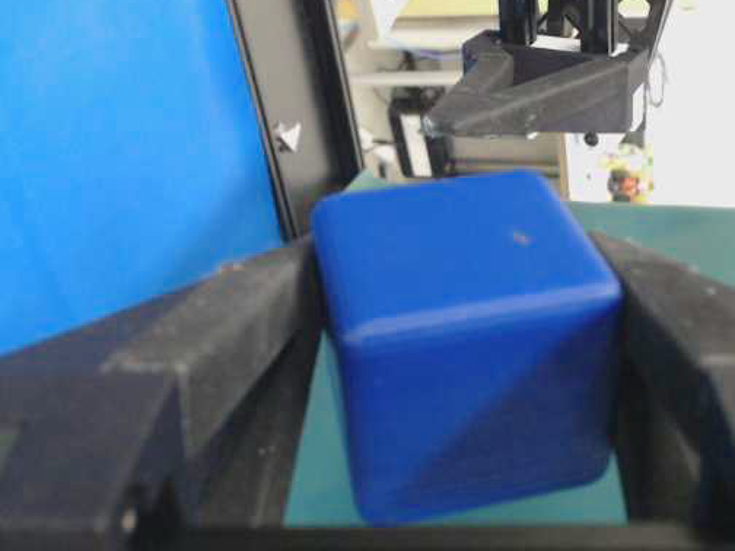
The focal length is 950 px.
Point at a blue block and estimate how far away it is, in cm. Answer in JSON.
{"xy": [474, 299], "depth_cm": 12.4}
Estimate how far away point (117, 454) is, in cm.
8.0
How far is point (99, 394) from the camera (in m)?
0.085
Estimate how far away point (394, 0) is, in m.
1.111
